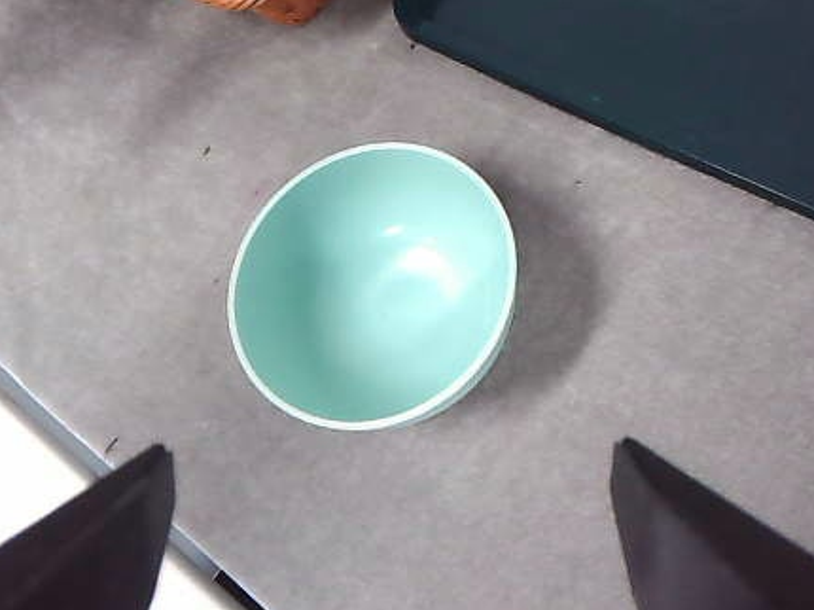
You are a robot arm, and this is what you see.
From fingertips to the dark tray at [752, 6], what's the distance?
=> 335 mm
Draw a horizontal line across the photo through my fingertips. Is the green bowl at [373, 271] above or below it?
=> above
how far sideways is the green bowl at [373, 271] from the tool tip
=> 9 mm left
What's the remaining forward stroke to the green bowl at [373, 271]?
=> 264 mm
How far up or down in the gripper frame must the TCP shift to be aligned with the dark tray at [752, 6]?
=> 41 mm up
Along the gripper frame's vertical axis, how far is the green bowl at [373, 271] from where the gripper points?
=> 74 mm down
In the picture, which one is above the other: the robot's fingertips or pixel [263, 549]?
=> the robot's fingertips
